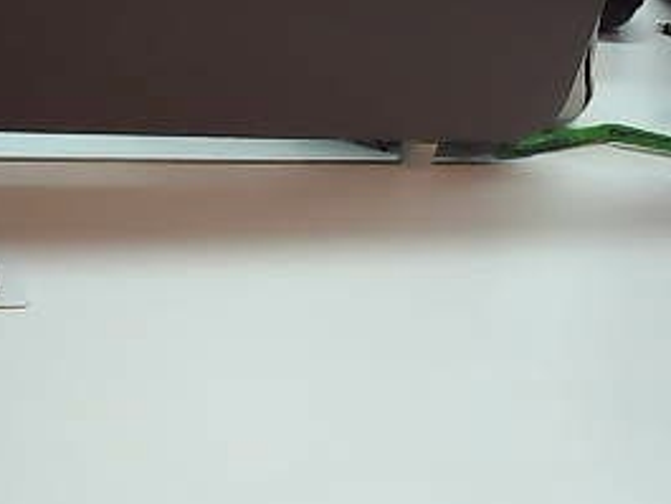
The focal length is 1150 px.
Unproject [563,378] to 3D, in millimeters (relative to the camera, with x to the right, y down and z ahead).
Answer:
(116, 65, 594)

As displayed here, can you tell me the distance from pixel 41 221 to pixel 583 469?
304mm

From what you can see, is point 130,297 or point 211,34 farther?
point 211,34

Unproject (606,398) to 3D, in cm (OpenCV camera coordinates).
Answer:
(13.6, 7.4, 58.6)

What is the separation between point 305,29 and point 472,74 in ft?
0.425

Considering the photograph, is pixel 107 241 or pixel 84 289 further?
pixel 107 241

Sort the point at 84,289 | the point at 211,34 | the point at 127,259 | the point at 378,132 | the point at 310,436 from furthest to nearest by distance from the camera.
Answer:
the point at 378,132, the point at 211,34, the point at 127,259, the point at 84,289, the point at 310,436

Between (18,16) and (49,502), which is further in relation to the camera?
(18,16)

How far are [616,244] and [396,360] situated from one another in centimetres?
24.9

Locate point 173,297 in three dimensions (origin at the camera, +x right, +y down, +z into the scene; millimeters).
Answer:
(-81, 23, 574)

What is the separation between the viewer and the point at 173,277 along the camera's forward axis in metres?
0.592

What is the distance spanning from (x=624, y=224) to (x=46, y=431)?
46.3 centimetres

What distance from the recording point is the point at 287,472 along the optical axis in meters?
0.471

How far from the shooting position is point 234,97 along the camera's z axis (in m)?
0.694

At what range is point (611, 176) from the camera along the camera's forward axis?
0.868 meters

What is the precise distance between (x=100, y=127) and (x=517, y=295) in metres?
0.258

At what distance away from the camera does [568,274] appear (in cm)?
70.2

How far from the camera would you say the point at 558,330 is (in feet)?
2.090

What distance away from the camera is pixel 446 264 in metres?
0.677

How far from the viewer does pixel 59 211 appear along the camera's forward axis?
0.623 metres

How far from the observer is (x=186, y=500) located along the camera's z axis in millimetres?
441

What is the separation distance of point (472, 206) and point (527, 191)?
0.066 metres

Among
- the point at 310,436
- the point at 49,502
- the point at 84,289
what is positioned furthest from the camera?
the point at 84,289
